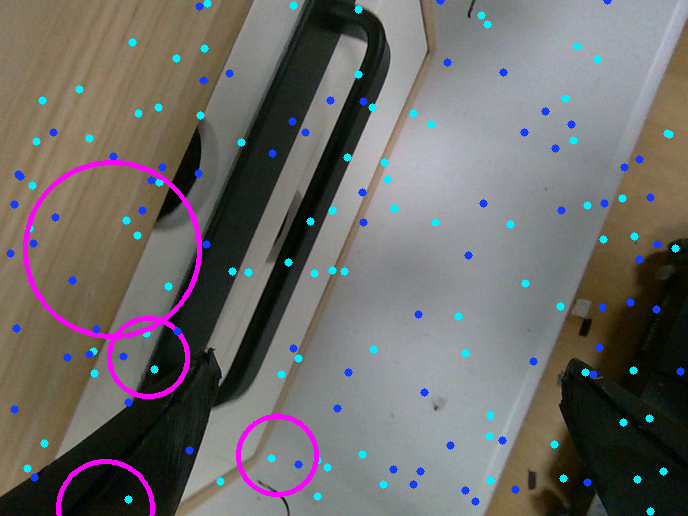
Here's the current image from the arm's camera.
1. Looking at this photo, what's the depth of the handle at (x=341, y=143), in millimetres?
165 millimeters.
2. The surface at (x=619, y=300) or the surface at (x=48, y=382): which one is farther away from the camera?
The surface at (x=619, y=300).
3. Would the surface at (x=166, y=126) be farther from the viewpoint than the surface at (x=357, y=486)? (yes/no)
No.
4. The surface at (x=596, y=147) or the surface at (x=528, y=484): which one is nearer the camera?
The surface at (x=596, y=147).
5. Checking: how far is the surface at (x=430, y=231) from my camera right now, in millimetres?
316 millimeters.
